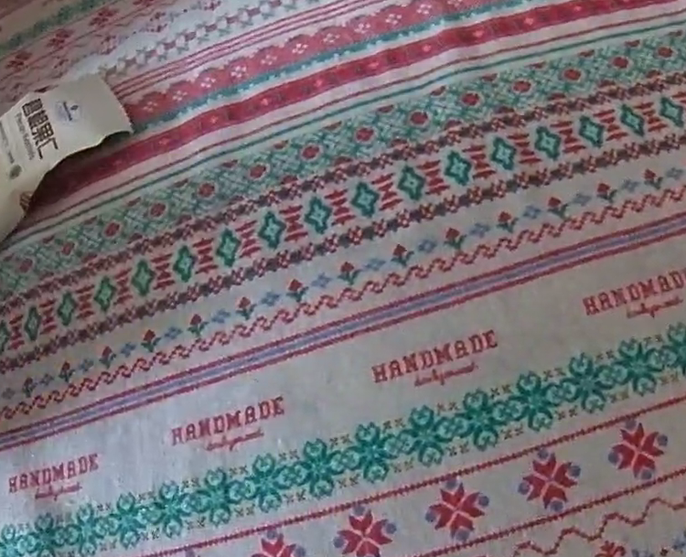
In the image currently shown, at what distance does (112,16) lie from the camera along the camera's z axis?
32.3 cm

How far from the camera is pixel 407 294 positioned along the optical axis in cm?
20.7

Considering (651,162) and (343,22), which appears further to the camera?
(343,22)

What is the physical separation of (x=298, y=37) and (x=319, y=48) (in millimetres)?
15

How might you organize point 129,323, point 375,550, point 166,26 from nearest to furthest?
point 375,550 < point 129,323 < point 166,26

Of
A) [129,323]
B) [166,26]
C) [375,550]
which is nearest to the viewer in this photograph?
[375,550]

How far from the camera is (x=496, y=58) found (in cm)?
24.7

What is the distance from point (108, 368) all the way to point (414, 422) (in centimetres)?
11.1

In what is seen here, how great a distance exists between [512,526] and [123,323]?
15.1 centimetres

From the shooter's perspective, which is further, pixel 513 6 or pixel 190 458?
pixel 513 6

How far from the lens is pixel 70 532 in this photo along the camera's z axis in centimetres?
19.2

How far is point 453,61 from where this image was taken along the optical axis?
0.25m

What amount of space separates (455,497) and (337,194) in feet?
0.37

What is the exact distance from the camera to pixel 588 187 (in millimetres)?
211

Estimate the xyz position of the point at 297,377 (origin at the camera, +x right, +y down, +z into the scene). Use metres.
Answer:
(-0.014, 0.031, 0.201)

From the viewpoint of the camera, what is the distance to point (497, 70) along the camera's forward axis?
24.4 cm

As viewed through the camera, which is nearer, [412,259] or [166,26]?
[412,259]

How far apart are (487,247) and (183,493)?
0.414 feet

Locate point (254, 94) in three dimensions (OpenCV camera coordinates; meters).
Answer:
(-0.036, -0.079, 0.266)

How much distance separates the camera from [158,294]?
228 mm

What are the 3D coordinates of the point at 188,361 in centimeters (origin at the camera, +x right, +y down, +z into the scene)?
(-5.2, 2.7, 21.2)

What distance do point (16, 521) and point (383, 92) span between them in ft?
0.70

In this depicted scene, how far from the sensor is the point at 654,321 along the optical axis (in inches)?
7.21
